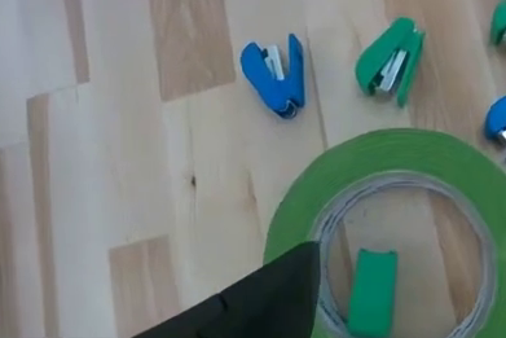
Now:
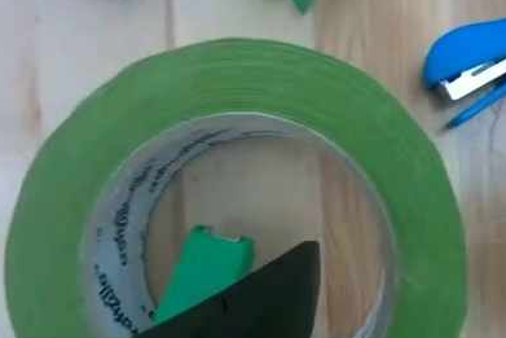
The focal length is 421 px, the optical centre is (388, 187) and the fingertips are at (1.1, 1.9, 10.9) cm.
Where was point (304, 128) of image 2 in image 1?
[422, 175]
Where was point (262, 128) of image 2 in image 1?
[394, 181]
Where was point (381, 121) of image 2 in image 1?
[467, 162]
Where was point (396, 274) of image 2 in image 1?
[495, 255]
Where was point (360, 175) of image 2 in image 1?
[461, 197]
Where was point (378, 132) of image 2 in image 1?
[467, 170]
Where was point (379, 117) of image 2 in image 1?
[466, 160]
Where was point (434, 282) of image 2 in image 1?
out of view
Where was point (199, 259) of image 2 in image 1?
[369, 269]
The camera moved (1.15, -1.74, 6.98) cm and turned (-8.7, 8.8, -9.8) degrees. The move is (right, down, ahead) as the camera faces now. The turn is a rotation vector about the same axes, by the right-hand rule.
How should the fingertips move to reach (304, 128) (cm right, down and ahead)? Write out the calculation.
Same point in image 1: (422, 175)
Lens distortion: small
Corrected for the turn = (422, 175) rotated by (8.7, -8.8, 9.8) degrees = (365, 111)
Disparity in x = 365 - 304 = 61 px
Pixels from centre = 365 - 388 = -23 px
Depth = (focal length * move right - pixels from centre * move ahead) / disparity = (421 * 1.15 - (-23) * 6.98) / 61 = (484.15 - (-160.54)) / 61 = 644.69 / 61 = 10.6 cm
Right of the camera = (x - centre x) * depth / focal length = (304 - 388) * 10.6 / 421 = -2.1 cm
Down from the camera = (y - centre y) * depth / focal length = (128 - 187) * 10.6 / 421 = -1.5 cm
Offset = (right, down, depth) - fingertips = (-2.1, -1.5, 10.6) - (1.1, 1.9, 10.9) = (-3.2, -3.4, -0.3) cm
Between the fingers? no
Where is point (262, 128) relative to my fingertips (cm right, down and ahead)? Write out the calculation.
Same point in image 1: (394, 181)
Lens distortion: small
Corrected for the turn = (394, 181) rotated by (8.7, -8.8, 9.8) degrees = (335, 112)
Disparity in x = 335 - 262 = 73 px
Pixels from centre = 335 - 388 = -53 px
Depth = (focal length * move right - pixels from centre * move ahead) / disparity = (421 * 1.15 - (-53) * 6.98) / 73 = (484.15 - (-369.94)) / 73 = 854.09 / 73 = 11.7 cm
Right of the camera = (x - centre x) * depth / focal length = (262 - 388) * 11.7 / 421 = -3.5 cm
Down from the camera = (y - centre y) * depth / focal length = (128 - 187) * 11.7 / 421 = -1.6 cm
Offset = (right, down, depth) - fingertips = (-3.5, -1.6, 11.7) - (1.1, 1.9, 10.9) = (-4.6, -3.5, 0.8) cm
Between the fingers? no
